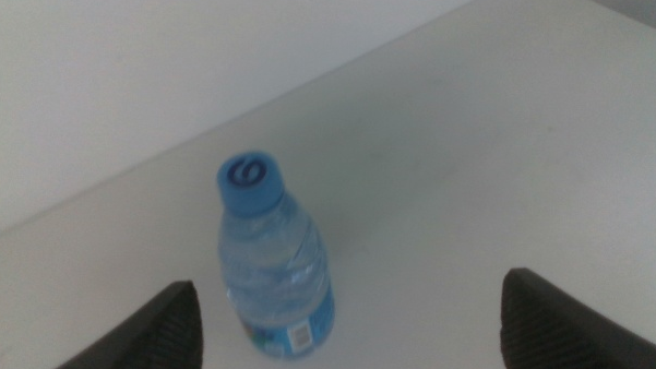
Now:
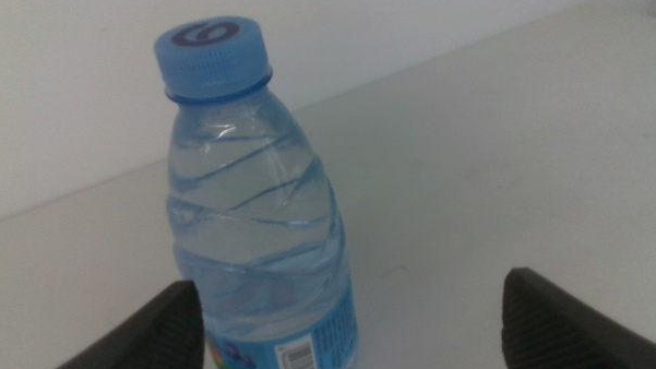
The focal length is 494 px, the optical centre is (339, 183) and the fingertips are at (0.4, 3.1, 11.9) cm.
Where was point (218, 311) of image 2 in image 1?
[253, 313]
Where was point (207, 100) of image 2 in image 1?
[252, 214]
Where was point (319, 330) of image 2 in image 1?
[312, 316]
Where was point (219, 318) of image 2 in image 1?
[255, 317]
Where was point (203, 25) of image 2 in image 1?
[243, 162]
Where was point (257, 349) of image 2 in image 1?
[275, 330]
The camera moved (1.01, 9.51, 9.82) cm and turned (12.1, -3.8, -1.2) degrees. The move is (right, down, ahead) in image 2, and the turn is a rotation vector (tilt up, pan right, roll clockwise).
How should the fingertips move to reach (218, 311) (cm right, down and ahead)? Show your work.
In image 1: (253, 313)
Lens distortion: small
Corrected for the turn = (253, 313) rotated by (-12.1, 3.8, 1.2) degrees = (277, 429)
Disparity in y = 429 - 311 = 118 px
Pixels from centre = 429 - 183 = 246 px
Depth = (focal length · move down - pixels from centre · move ahead) / disparity = (494 · 9.51 - 246 · 9.82) / 118 = (4697.94 - 2415.72) / 118 = 2282.22 / 118 = 19.3 cm
Right of the camera = (x - centre x) · depth / focal length = (218 - 339) · 19.3 / 494 = -4.7 cm
Down from the camera = (y - centre y) · depth / focal length = (311 - 183) · 19.3 / 494 = 5.0 cm
From the fingertips = (right, down, depth) - fingertips = (-4.7, 5.0, 19.3) - (0.4, 3.1, 11.9) = (-5.1, 1.9, 7.4) cm
Would the fingertips close on that exact spot? no
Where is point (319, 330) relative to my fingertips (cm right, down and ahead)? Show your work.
In image 1: (312, 316)
Lens distortion: small
Corrected for the turn = (312, 316) rotated by (-12.1, 3.8, 1.2) degrees = (340, 436)
Disparity in y = 436 - 330 = 106 px
Pixels from centre = 436 - 183 = 253 px
Depth = (focal length · move down - pixels from centre · move ahead) / disparity = (494 · 9.51 - 253 · 9.82) / 106 = (4697.94 - 2484.46) / 106 = 2213.48 / 106 = 20.9 cm
Right of the camera = (x - centre x) · depth / focal length = (319 - 339) · 20.9 / 494 = -0.8 cm
Down from the camera = (y - centre y) · depth / focal length = (330 - 183) · 20.9 / 494 = 6.2 cm
From the fingertips = (right, down, depth) - fingertips = (-0.8, 6.2, 20.9) - (0.4, 3.1, 11.9) = (-1.2, 3.1, 9.0) cm
Would the fingertips close on that exact spot? no
